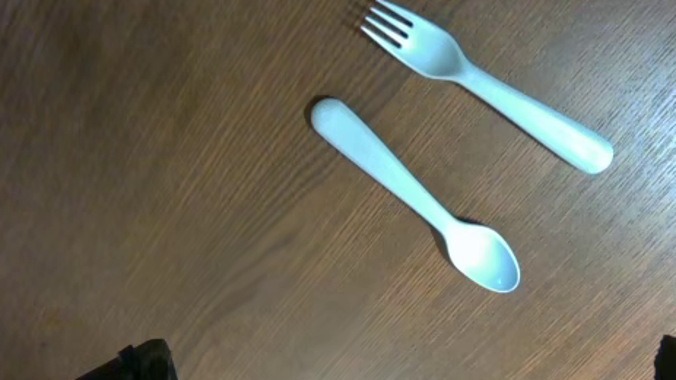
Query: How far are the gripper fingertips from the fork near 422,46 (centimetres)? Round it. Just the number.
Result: 19
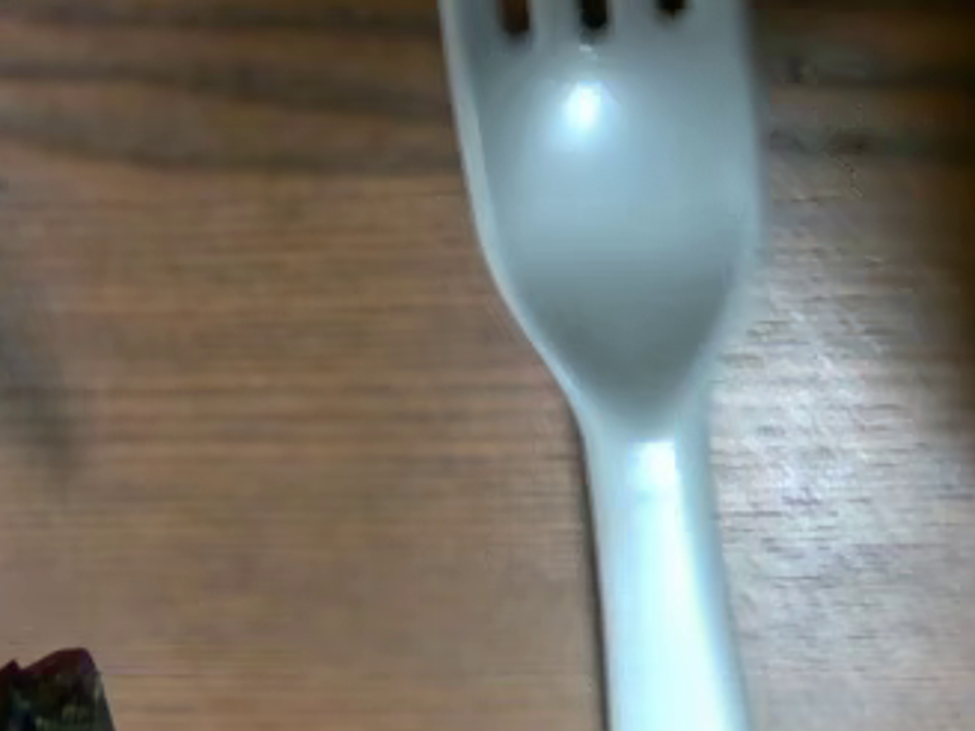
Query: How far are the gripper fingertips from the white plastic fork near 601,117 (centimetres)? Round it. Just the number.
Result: 6
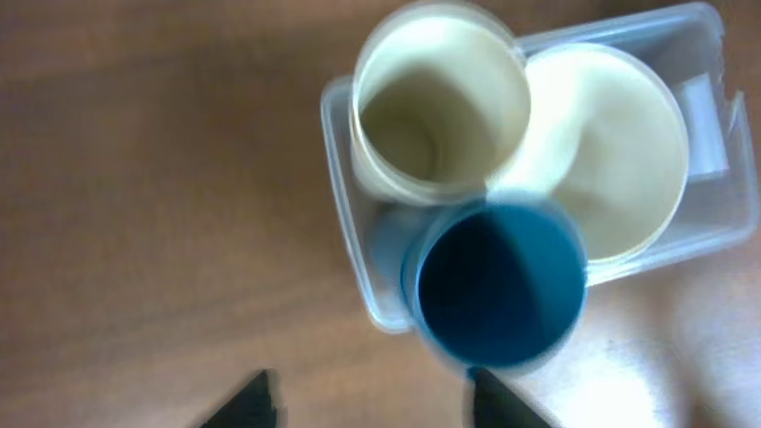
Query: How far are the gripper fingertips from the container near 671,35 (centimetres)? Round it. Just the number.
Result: 39
